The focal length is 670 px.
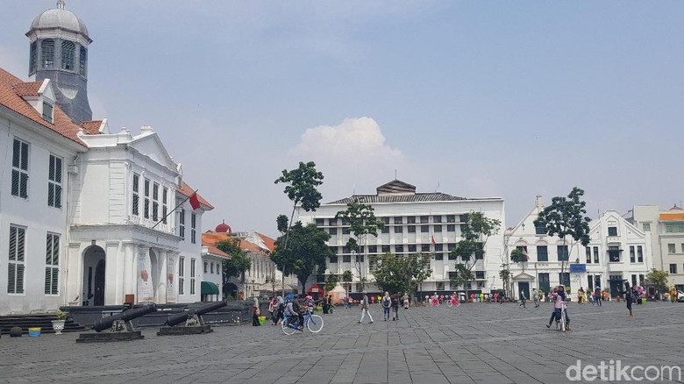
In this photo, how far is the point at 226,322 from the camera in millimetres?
36844

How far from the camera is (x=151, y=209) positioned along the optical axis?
141ft

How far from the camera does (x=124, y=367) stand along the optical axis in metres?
15.3

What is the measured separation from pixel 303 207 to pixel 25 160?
143 feet

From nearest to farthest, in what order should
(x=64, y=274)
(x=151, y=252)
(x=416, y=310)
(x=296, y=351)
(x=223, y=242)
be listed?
(x=296, y=351) → (x=64, y=274) → (x=151, y=252) → (x=416, y=310) → (x=223, y=242)

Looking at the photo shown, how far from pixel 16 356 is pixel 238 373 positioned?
8.75 m

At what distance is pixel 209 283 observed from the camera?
61844 millimetres

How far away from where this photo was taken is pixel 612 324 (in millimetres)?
29594

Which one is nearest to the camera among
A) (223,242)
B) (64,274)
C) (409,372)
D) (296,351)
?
(409,372)

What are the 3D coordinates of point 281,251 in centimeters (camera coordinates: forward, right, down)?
(7875, -712, 691)

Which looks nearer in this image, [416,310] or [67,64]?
[67,64]

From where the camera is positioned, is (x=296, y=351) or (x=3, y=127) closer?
(x=296, y=351)

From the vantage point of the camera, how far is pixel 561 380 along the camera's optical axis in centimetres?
1166

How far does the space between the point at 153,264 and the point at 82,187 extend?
8060mm

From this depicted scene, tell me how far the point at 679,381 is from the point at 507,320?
83.8 feet

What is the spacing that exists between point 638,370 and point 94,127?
3819 cm

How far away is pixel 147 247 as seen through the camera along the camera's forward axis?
1623 inches

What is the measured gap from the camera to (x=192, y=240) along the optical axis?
187ft

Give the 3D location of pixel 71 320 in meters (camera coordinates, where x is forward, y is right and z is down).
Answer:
(31.75, -12.74, 6.05)

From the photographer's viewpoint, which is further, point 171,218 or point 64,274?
point 171,218

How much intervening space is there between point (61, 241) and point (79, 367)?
925 inches

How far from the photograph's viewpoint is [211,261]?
64562 millimetres

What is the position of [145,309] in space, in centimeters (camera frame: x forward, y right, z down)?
(2638, -770, 458)
